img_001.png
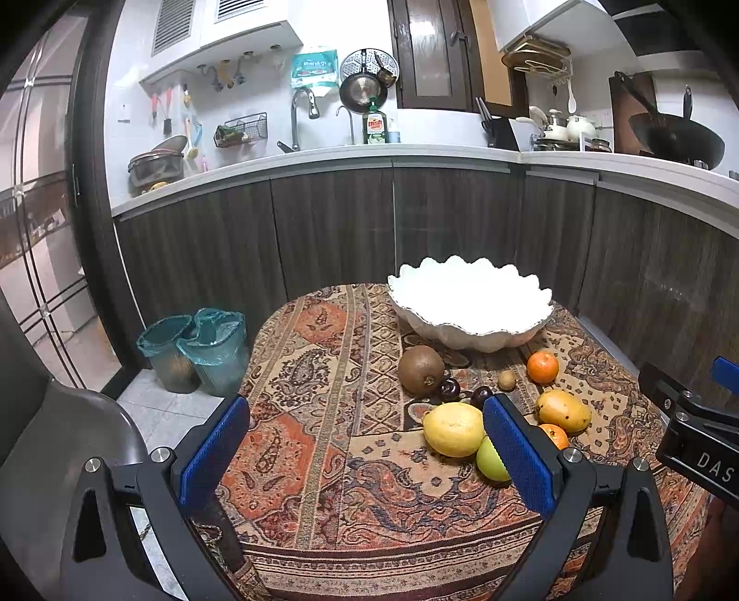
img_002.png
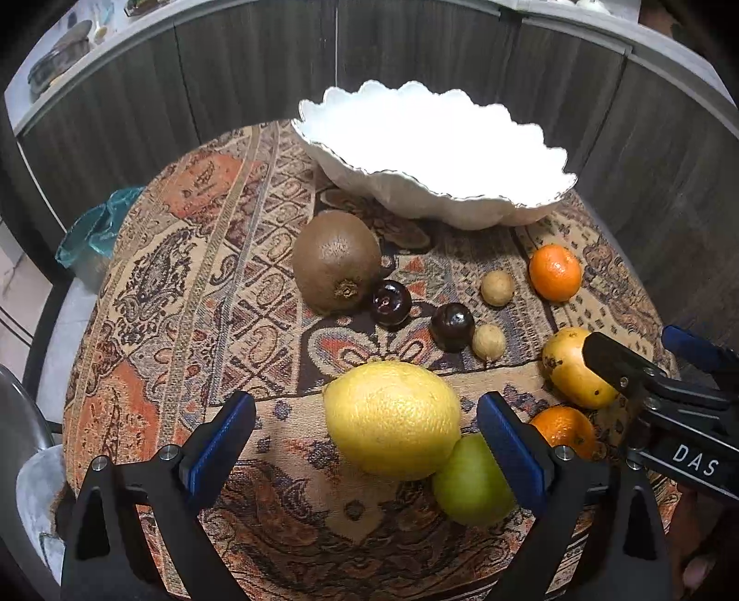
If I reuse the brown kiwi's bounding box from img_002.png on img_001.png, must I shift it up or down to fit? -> Down.
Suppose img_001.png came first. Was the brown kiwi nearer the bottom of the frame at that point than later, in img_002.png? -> Yes.
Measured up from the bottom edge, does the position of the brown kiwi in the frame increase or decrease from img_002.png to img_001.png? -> Decrease.
